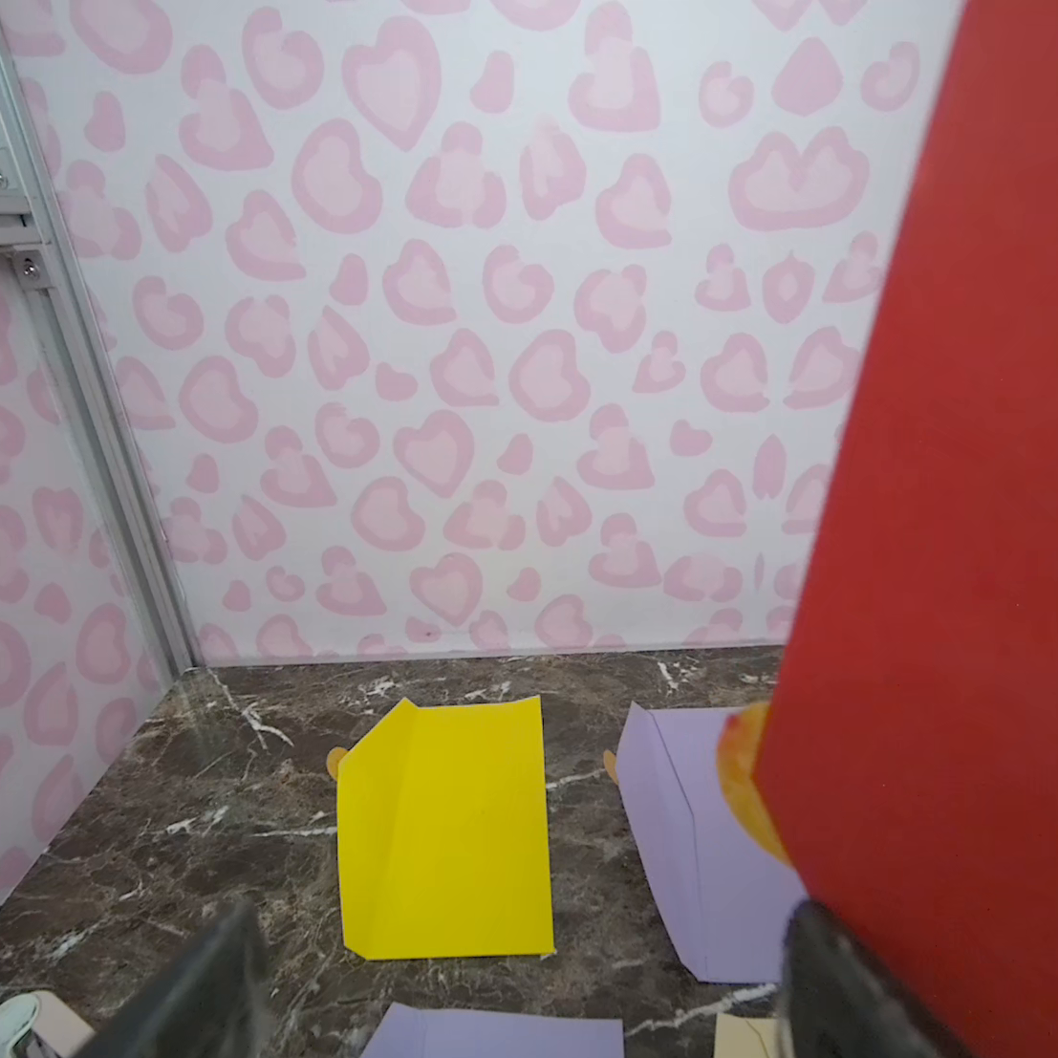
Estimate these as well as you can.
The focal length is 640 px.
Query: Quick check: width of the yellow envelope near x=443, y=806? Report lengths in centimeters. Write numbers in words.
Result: Fourteen centimetres
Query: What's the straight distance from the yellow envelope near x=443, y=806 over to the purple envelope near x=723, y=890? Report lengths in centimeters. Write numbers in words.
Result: Twenty centimetres
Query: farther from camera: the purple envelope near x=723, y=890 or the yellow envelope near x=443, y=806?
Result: The yellow envelope
